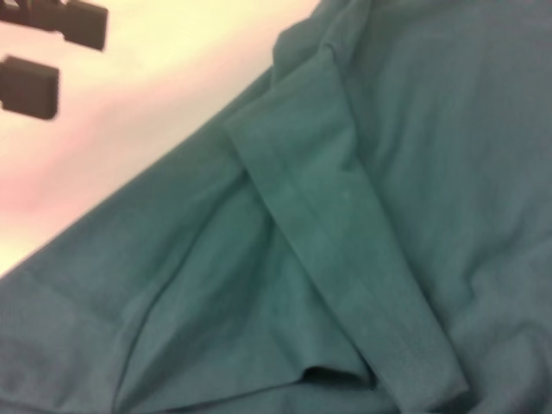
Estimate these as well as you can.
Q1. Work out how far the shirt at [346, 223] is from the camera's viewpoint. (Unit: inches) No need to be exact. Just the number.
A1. 11

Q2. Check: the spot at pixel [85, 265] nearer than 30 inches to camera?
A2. Yes

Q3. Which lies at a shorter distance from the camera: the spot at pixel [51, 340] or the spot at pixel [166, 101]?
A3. spot at pixel [51, 340]

